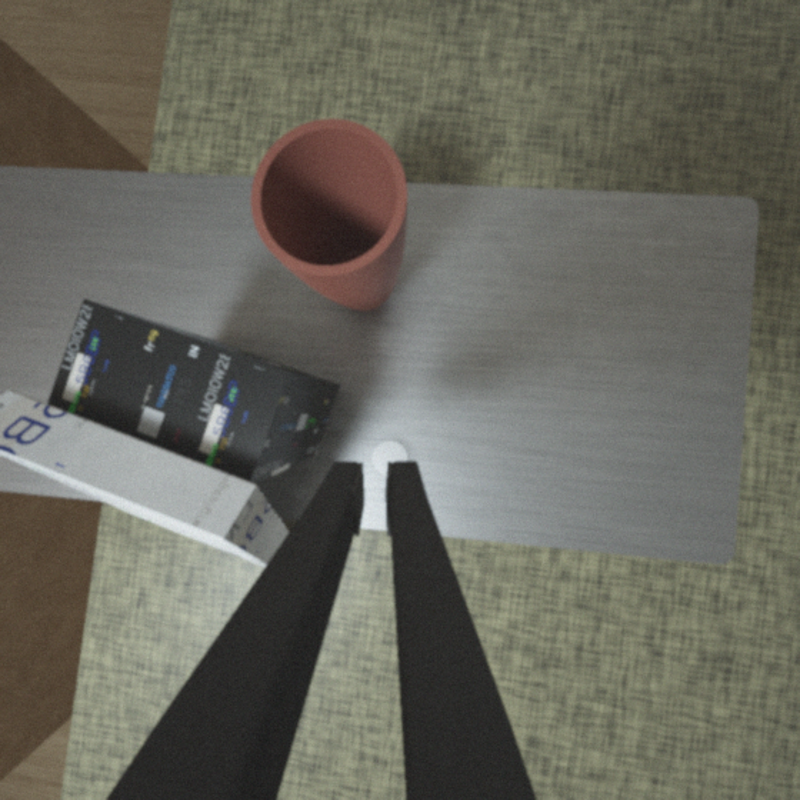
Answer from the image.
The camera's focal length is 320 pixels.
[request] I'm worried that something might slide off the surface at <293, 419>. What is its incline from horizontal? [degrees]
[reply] 90
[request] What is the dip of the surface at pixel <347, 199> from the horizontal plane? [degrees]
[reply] 83
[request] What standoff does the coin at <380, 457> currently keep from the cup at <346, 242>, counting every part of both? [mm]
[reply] 77
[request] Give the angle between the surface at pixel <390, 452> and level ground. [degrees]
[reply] 0
